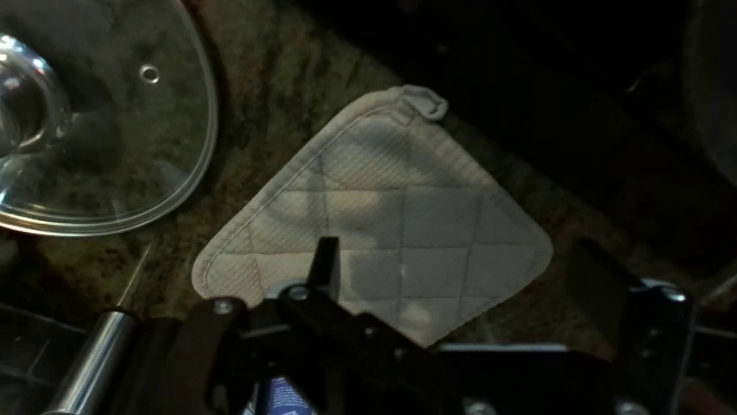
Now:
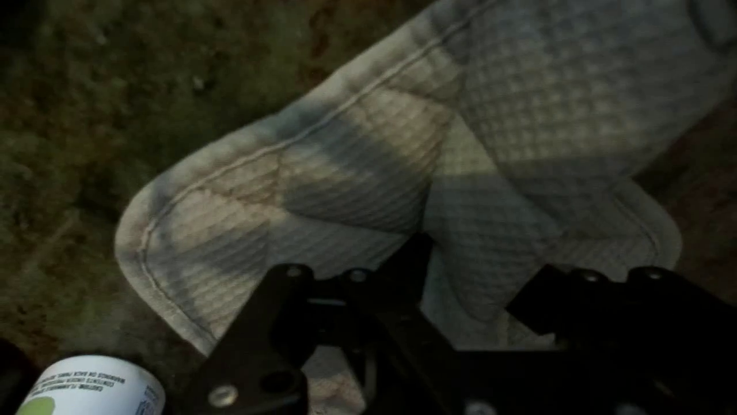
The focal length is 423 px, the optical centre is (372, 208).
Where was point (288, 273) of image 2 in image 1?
moved
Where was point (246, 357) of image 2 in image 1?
on the gripper
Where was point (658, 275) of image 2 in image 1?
on the gripper
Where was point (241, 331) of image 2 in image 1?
on the gripper
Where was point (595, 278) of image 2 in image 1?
on the gripper
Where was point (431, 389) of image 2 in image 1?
on the gripper
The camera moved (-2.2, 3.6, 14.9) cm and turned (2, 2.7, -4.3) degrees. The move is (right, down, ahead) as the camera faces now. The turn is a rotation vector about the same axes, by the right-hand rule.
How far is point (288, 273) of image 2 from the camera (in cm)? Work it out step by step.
Match in image 1: it moved, so can't triangulate
Estimated depth ≈ 12.4 cm
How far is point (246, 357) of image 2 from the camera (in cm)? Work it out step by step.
Match in image 1: it moves with the camera, so can't triangulate
Estimated depth ≈ 9.0 cm
